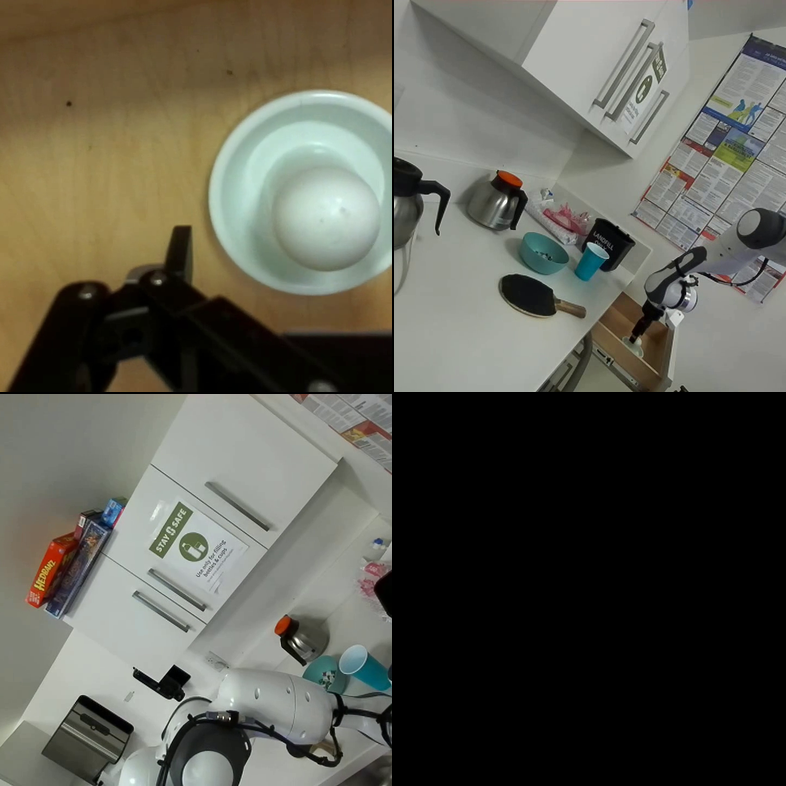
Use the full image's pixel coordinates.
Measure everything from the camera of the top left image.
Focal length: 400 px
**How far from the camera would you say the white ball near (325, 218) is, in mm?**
~149 mm

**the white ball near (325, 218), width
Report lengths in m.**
~0.042 m

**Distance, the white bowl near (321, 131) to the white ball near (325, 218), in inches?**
~2.4 in

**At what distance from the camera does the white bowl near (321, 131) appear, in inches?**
~7.6 in

